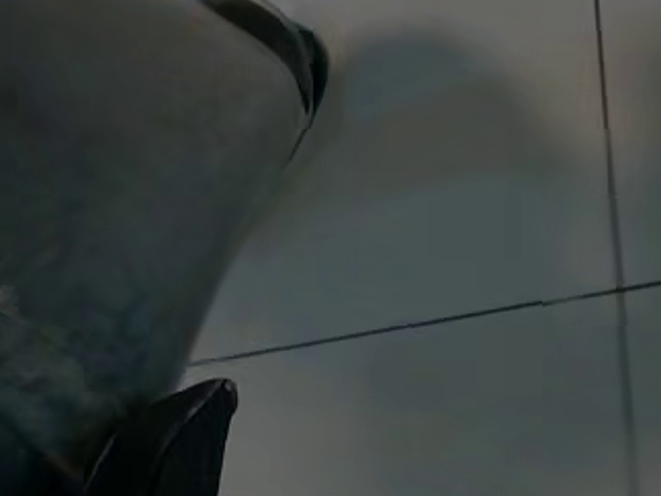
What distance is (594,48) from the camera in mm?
596

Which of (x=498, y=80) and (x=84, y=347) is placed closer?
(x=84, y=347)

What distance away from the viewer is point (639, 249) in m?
0.627

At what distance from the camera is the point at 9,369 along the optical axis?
0.090m

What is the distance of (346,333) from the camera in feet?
2.149

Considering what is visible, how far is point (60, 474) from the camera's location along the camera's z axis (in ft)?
0.293

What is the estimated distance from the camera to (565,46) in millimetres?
595

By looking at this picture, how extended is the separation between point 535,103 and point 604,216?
0.343 ft

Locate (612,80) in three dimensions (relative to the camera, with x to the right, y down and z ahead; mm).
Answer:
(208, -123, 596)

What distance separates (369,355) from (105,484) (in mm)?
591

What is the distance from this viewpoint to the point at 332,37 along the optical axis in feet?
1.953

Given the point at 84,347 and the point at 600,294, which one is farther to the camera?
the point at 600,294

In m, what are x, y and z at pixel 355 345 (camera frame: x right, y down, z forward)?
(0.020, 0.078, 0.661)

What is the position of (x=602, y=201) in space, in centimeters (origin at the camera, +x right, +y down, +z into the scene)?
(21.0, -3.6, 62.4)

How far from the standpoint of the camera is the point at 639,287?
64.0cm

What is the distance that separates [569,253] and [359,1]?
0.247 meters

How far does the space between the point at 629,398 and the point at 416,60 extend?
32.7 centimetres

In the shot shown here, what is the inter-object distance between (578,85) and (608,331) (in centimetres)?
20.0

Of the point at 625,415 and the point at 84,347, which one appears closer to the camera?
the point at 84,347

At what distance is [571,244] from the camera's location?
0.632 metres

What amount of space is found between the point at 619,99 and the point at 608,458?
11.99 inches
